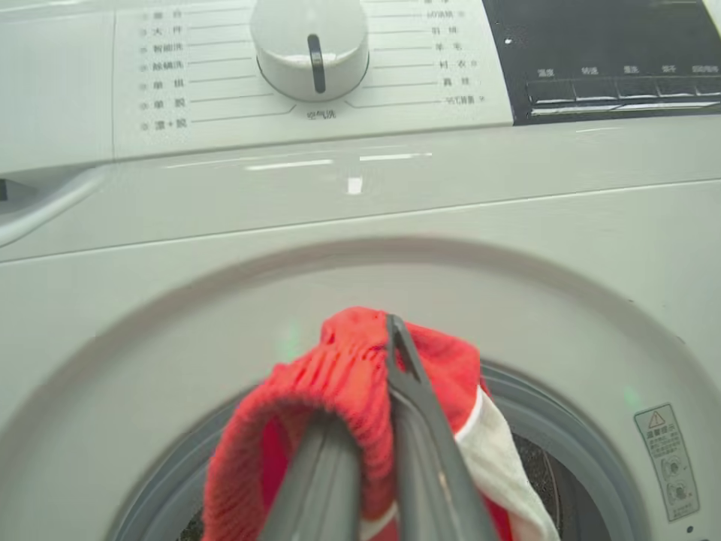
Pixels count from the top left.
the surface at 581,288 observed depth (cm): 18
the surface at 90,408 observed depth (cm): 17
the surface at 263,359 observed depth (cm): 18
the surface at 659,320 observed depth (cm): 18
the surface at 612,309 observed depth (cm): 18
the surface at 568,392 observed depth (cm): 18
